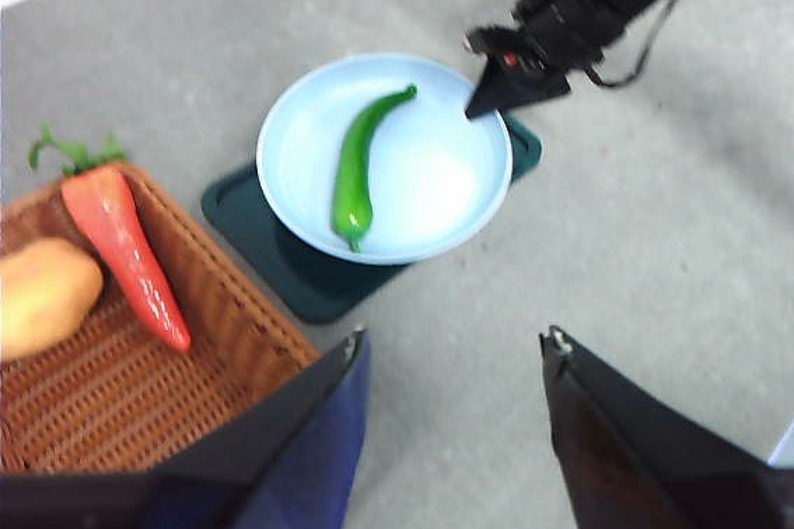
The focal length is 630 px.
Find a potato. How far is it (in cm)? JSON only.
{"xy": [51, 281], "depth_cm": 40.7}
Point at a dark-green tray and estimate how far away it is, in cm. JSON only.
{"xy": [322, 286], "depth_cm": 48.4}
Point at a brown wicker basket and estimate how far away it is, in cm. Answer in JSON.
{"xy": [109, 400], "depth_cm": 41.7}
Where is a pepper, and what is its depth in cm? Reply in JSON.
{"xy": [353, 209], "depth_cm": 49.3}
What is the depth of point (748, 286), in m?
0.52
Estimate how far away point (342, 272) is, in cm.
49.3
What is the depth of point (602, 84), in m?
0.61
